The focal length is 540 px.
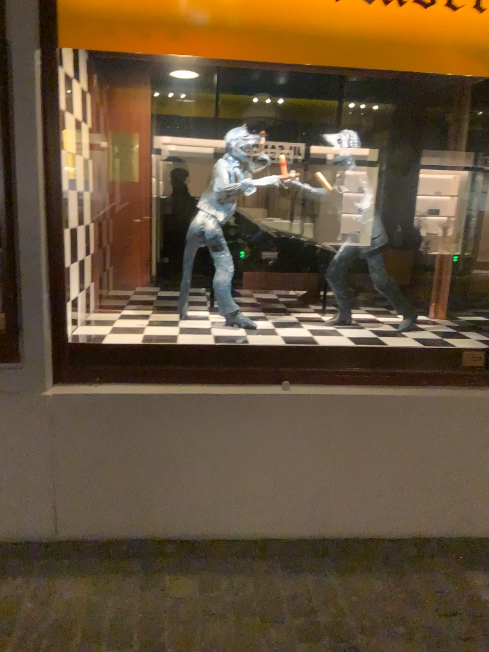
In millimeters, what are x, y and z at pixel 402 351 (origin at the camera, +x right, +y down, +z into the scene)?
(684, 141, 2332)

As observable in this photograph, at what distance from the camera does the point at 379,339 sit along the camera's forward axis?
2.40 metres

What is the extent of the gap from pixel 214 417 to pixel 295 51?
56.3 inches

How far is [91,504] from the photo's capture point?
86.2 inches

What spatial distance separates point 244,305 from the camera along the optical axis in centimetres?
332

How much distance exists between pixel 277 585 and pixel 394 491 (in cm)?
66

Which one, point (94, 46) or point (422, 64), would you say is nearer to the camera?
point (94, 46)

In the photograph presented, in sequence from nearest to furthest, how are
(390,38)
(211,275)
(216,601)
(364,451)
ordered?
(216,601) → (390,38) → (364,451) → (211,275)

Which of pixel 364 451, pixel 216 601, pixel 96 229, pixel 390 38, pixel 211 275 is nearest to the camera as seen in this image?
pixel 216 601

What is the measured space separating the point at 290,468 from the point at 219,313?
781 mm

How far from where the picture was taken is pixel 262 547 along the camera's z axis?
222cm

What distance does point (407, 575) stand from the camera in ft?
6.93

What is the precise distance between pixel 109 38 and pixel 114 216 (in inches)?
45.7

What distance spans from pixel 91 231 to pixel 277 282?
1432mm

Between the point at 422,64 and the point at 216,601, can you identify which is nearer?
the point at 216,601

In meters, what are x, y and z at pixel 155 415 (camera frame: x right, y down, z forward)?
(-0.35, 0.38, 2.14)

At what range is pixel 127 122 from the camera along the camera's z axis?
2.88 meters

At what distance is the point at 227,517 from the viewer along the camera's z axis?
7.46ft

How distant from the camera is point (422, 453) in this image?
2.30 meters

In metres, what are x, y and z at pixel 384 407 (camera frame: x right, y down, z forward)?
(0.58, 0.37, 2.23)

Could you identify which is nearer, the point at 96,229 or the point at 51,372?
the point at 51,372

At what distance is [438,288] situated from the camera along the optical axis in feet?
9.77

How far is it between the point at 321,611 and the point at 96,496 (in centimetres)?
96
